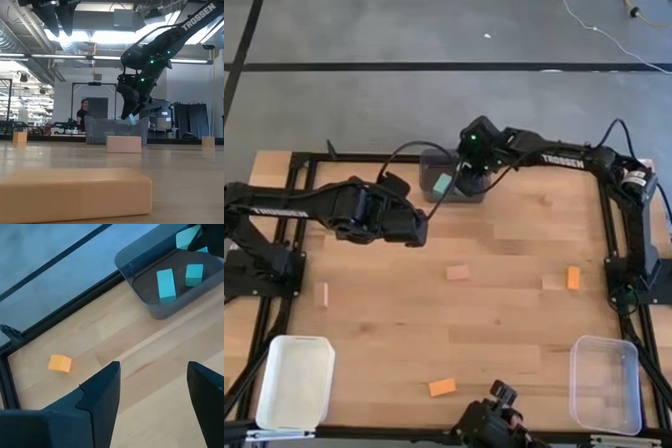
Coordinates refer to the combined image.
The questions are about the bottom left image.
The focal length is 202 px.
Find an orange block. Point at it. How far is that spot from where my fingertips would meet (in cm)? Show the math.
Where the fingertips would meet: at (152, 373), depth ~ 11.0 cm
Orange block: at (60, 363), depth ~ 38.9 cm
Forward = object depth - fingertip depth = 38.9 - 11.0 = 27.9 cm
Right of the fingertips ~ -15.3 cm
Down from the fingertips ~ 3.0 cm
Distance = sqrt(forward**2 + right**2 + down**2) = sqrt(27.9**2 + (-15.3)**2 + 3.0**2) = 32.0 cm
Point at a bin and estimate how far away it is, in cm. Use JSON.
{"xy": [138, 280], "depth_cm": 44.1}
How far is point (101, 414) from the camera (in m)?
0.07
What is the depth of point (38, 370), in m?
0.43
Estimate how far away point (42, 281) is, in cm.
164.7
